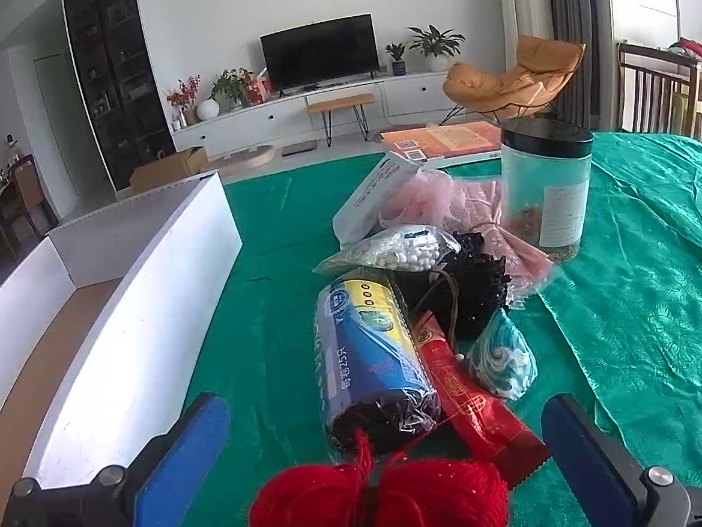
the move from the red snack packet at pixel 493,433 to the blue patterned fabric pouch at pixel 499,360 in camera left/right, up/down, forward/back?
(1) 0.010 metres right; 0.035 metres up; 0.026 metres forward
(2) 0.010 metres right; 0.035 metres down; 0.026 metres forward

1

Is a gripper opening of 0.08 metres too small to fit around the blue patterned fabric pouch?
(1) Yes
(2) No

2

